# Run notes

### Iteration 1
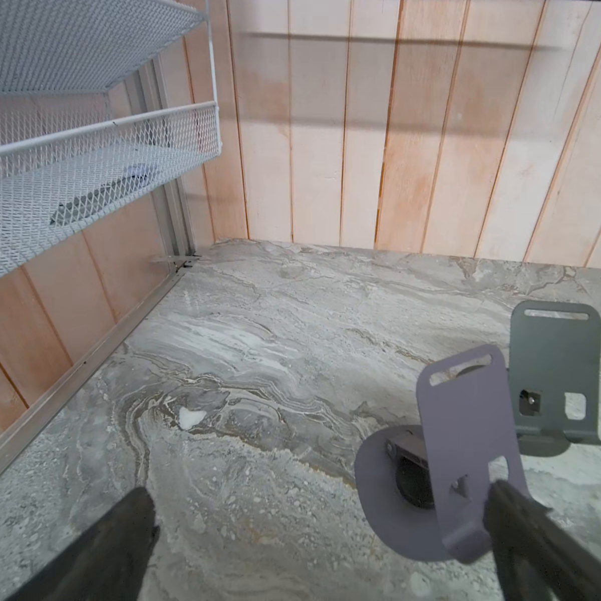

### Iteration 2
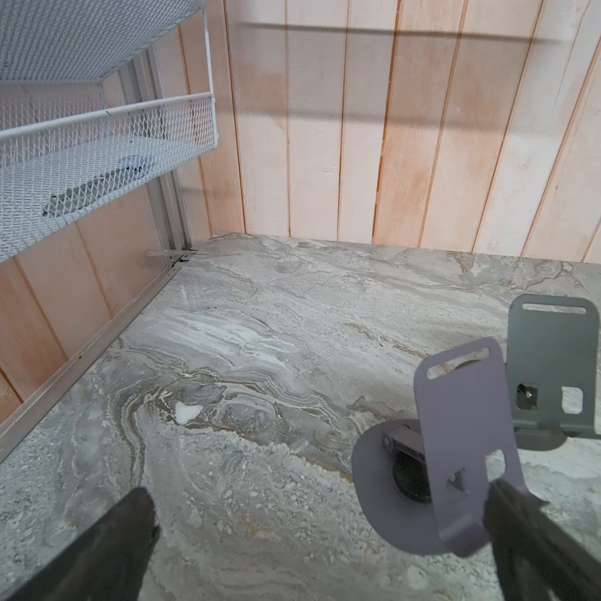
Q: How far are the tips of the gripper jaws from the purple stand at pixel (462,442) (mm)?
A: Looks like 101mm.
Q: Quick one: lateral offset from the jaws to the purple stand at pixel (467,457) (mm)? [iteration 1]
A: Estimate: 75mm to the right.
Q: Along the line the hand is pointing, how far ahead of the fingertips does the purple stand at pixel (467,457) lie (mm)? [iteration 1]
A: Estimated 56mm.
